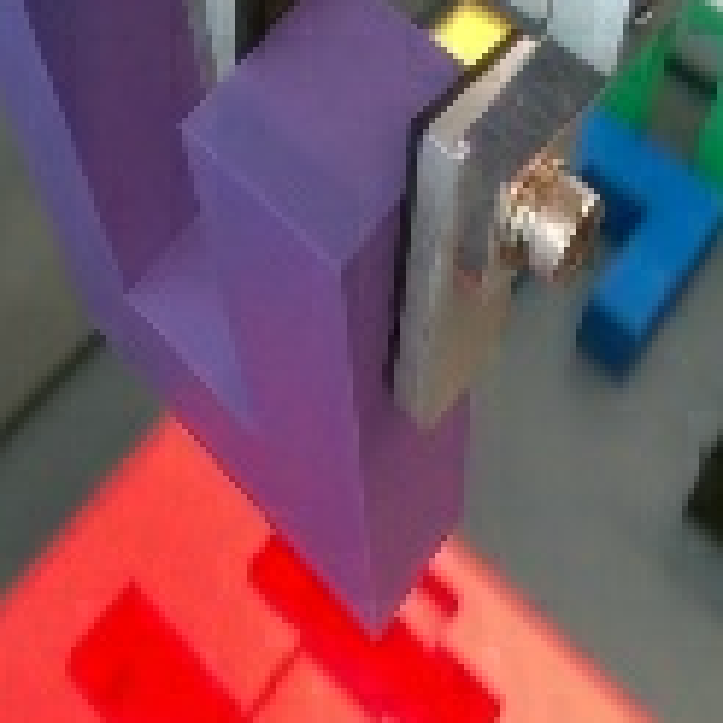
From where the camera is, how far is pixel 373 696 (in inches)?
14.80

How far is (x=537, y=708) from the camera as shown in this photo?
34.4 centimetres

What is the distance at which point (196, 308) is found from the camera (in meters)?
0.204

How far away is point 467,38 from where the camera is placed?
1.869 ft

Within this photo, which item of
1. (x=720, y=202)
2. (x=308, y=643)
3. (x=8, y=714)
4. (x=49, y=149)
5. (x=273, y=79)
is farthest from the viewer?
(x=720, y=202)

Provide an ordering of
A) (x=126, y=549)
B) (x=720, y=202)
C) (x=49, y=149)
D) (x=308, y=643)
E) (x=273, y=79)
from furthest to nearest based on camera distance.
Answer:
(x=720, y=202) → (x=308, y=643) → (x=126, y=549) → (x=49, y=149) → (x=273, y=79)

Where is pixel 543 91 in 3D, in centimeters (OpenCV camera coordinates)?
(2.2, -2.5, 11.7)

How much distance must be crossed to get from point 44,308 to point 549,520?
26.4 centimetres

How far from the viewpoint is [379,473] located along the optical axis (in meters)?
0.161

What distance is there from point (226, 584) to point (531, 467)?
17.5 centimetres

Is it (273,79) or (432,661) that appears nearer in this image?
(273,79)

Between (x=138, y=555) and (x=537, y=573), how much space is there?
0.613 ft

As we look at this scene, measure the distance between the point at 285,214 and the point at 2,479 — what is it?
360 millimetres

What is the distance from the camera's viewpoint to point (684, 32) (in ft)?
2.063

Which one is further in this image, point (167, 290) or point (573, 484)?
point (573, 484)

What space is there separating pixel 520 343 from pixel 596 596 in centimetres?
11.7

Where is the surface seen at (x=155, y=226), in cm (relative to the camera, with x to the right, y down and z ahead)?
(-4.6, -2.2, 20.5)

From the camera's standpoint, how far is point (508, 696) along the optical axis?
345mm

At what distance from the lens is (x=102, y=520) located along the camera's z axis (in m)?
0.370

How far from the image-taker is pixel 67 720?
32.7 cm

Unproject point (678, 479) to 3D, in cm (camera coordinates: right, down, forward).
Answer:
(15.7, 4.4, 46.7)

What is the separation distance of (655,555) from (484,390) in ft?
0.342

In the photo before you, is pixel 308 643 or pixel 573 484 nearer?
pixel 308 643
